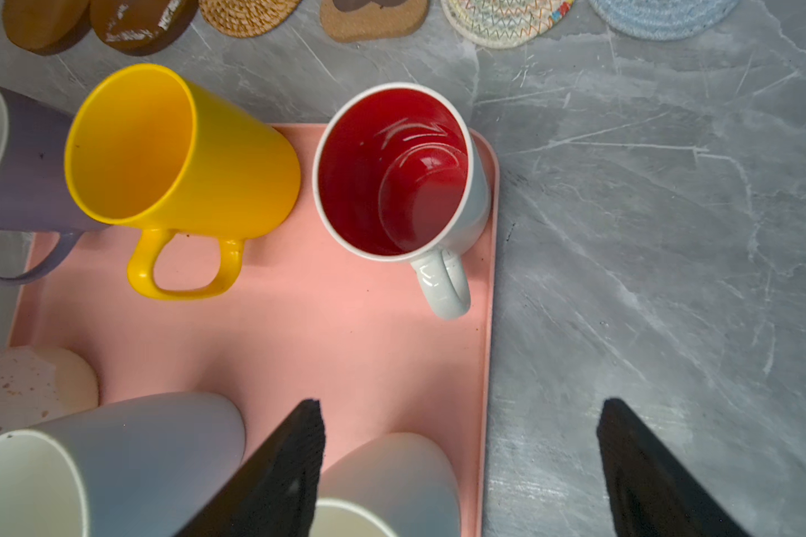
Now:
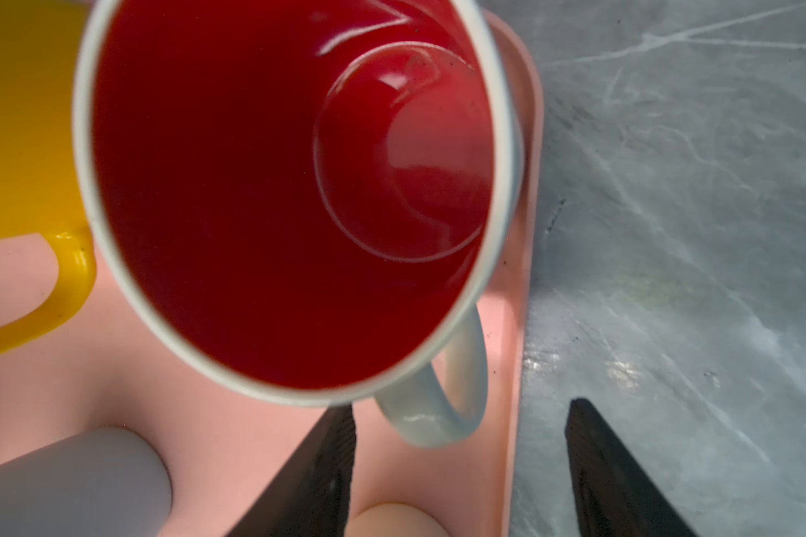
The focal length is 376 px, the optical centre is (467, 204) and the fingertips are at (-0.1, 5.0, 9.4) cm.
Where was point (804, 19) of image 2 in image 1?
[622, 133]
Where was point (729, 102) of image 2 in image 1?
[594, 171]
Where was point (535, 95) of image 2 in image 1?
[495, 168]
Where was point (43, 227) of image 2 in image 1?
[222, 234]
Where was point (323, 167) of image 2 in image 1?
[383, 205]
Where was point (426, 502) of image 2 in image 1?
[428, 429]
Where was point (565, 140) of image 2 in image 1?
[514, 192]
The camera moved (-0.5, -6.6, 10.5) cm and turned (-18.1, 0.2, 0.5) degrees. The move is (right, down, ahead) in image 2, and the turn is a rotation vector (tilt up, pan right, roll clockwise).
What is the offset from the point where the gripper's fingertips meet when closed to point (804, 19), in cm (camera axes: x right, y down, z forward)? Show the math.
In image 1: (622, 133)
Lens distortion: small
With the camera's turn undone = (622, 133) rotated by (18.1, -0.2, -0.5) degrees = (638, -4)
Disparity in x = 638 - 804 = -166 px
Pixels from centre = 638 - 467 = 171 px
Depth = (focal length * move right - pixels from centre * move ahead) / disparity = (376 * (-0.5) - 171 * 10.5) / (-166) = (-188 - 1795.5) / (-166) = -1983.5 / (-166) = 11.9 cm
Right of the camera ≈ 10.7 cm
Down from the camera ≈ -5.5 cm
Offset = (right, down, depth) - fingertips = (10.7, -5.5, 11.9) - (-0.1, 5.0, 9.4) = (10.8, -10.5, 2.5) cm
Between the fingers? no
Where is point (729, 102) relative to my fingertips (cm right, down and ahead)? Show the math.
In image 1: (594, 171)
Lens distortion: small
With the camera's turn undone = (594, 171) rotated by (18.1, -0.2, -0.5) degrees = (602, 42)
Disparity in x = 602 - 729 = -127 px
Pixels from centre = 602 - 467 = 135 px
Depth = (focal length * move right - pixels from centre * move ahead) / disparity = (376 * (-0.5) - 135 * 10.5) / (-127) = (-188 - 1417.5) / (-127) = -1605.5 / (-127) = 12.6 cm
Right of the camera ≈ 8.8 cm
Down from the camera ≈ -3.2 cm
Offset = (right, down, depth) - fingertips = (8.8, -3.2, 12.6) - (-0.1, 5.0, 9.4) = (8.9, -8.2, 3.2) cm
Between the fingers? no
